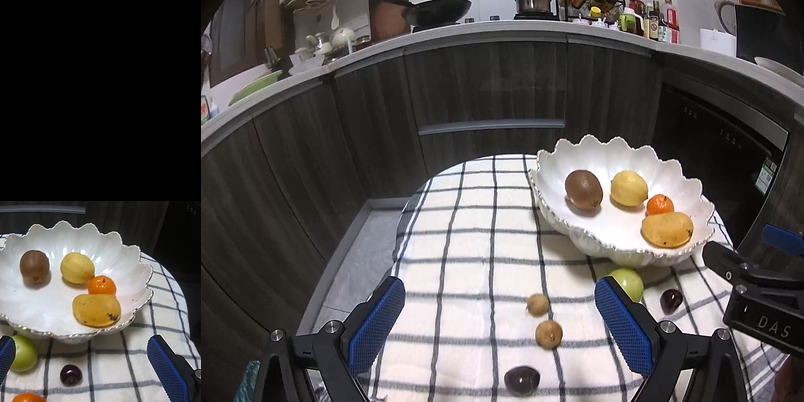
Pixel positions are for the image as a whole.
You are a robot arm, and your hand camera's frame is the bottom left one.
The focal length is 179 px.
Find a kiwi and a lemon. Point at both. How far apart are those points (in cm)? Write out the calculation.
Kiwi: at (34, 268), depth ≈ 29.4 cm
Lemon: at (77, 267), depth ≈ 29.9 cm
Difference across the image ≈ 7.3 cm
Depth difference = 29.9 - 29.4 = 0.5 cm
Distance = sqrt(difference across the image^2 + depth difference^2) = sqrt(7.3^2 + 0.5^2) = 7.3 cm
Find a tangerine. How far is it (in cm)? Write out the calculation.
Pixel: (101, 286)
Opposite edges: (87, 284), (116, 286)
Size in pixels = sqrt((116 - 87)^2 + (286 - 284)^2) = 29 px
True size ≈ 4.6 cm
Depth = focal length * true size / size in pixels = 179 * 4.6 / 29 = 28.4 cm
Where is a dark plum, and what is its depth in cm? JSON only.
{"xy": [71, 374], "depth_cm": 19.7}
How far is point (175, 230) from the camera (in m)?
0.686
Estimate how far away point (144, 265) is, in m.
0.298
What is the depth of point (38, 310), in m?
0.282
